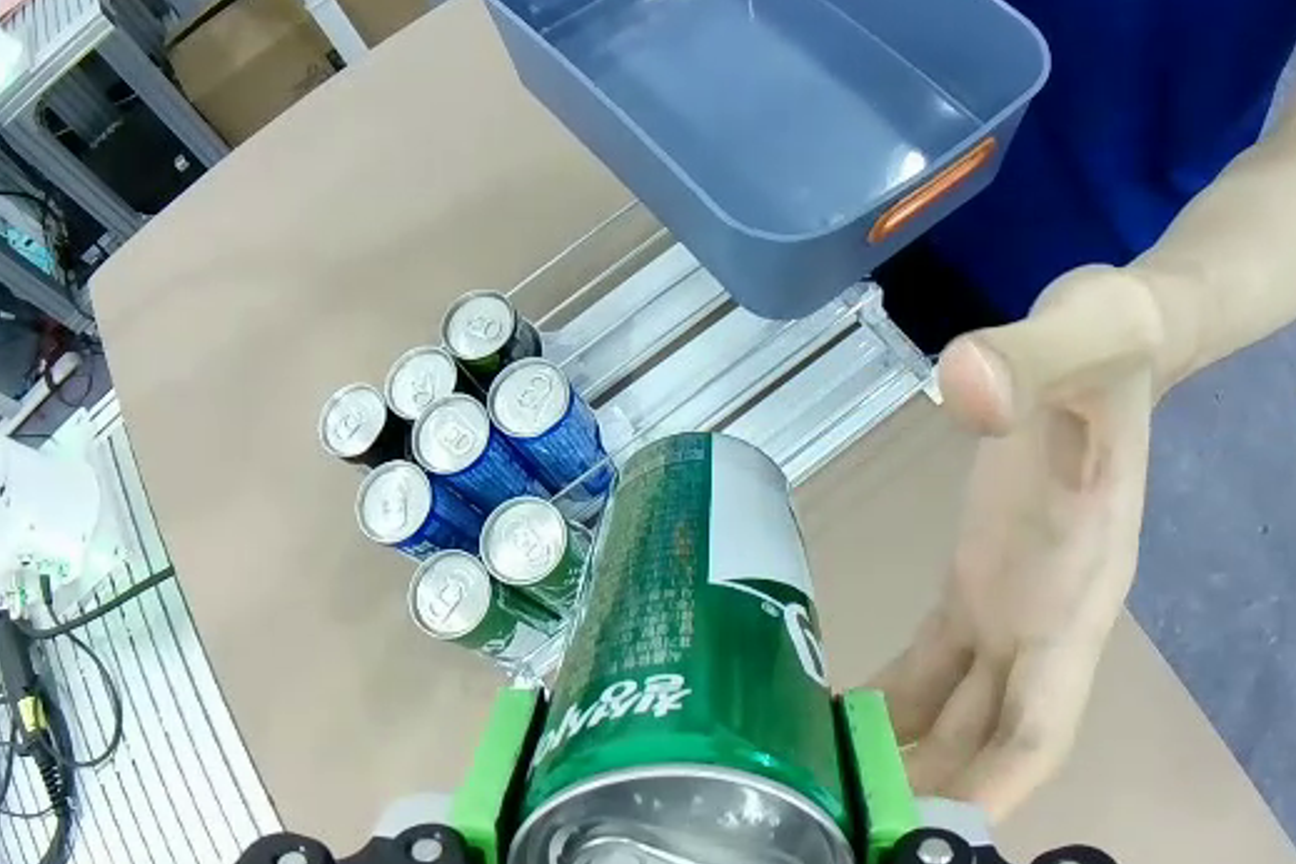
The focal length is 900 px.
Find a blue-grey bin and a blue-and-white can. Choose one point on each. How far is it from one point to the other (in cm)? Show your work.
Blue-grey bin: at (787, 73), depth ≈ 48.3 cm
Blue-and-white can: at (460, 448), depth ≈ 53.0 cm
Gap in the image plane ≈ 29.2 cm
Depth gap = 53.0 − 48.3 = 4.7 cm
Distance = √(gap in the image plane² + depth gap²) = √(29.2² + 4.7²) = 29.6 cm
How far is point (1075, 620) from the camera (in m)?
0.244
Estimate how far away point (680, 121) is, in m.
0.480
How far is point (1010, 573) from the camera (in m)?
0.259
